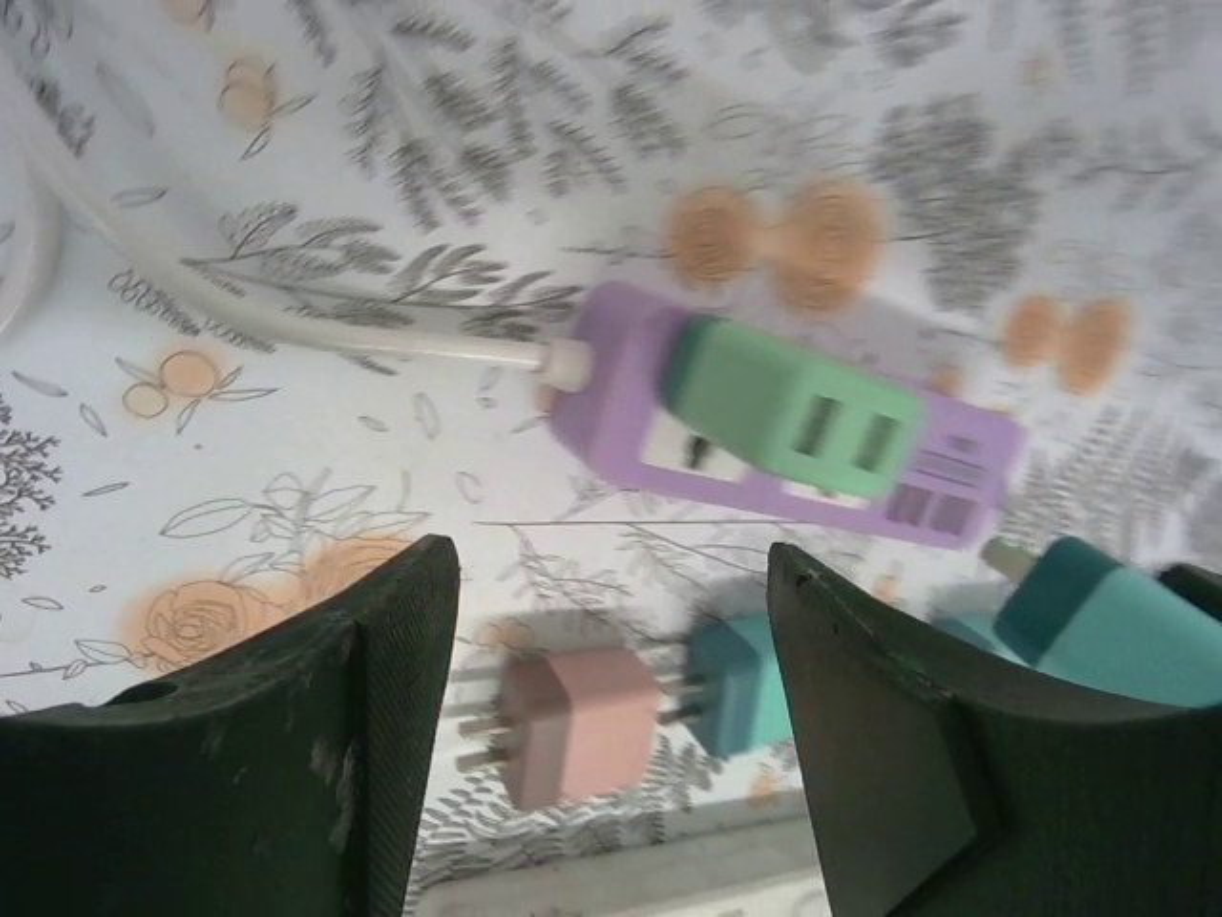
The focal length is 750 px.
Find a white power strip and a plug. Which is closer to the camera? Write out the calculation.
White power strip: pixel (749, 870), depth: about 29.0 cm
Plug: pixel (736, 711), depth: about 24.8 cm
Depths: 24.8 < 29.0
Closer: plug
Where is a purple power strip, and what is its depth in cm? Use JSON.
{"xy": [617, 425], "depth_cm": 18.7}
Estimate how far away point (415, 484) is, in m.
0.203
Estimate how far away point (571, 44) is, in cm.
18.0
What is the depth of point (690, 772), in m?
0.290
